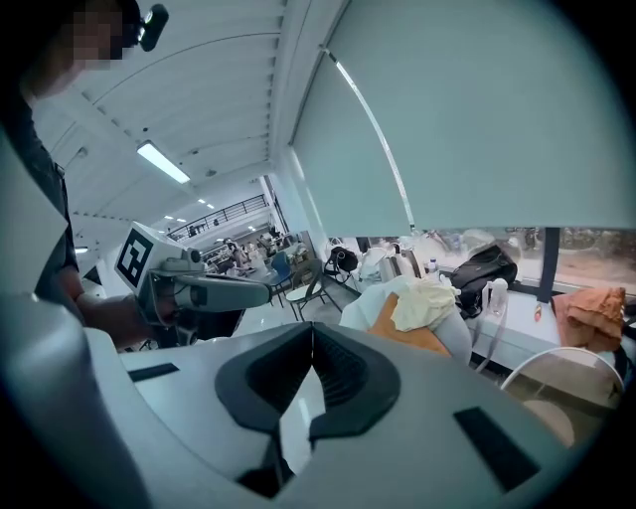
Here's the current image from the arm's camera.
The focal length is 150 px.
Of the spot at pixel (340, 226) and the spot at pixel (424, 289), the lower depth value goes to the spot at pixel (424, 289).
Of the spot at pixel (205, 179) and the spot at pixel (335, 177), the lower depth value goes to the spot at pixel (335, 177).
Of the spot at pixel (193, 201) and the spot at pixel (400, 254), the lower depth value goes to the spot at pixel (400, 254).
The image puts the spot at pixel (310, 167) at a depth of 2.12 m.
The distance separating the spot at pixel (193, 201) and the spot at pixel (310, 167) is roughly 2.78 m.
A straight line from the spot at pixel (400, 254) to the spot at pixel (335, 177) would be 1.14 m long.
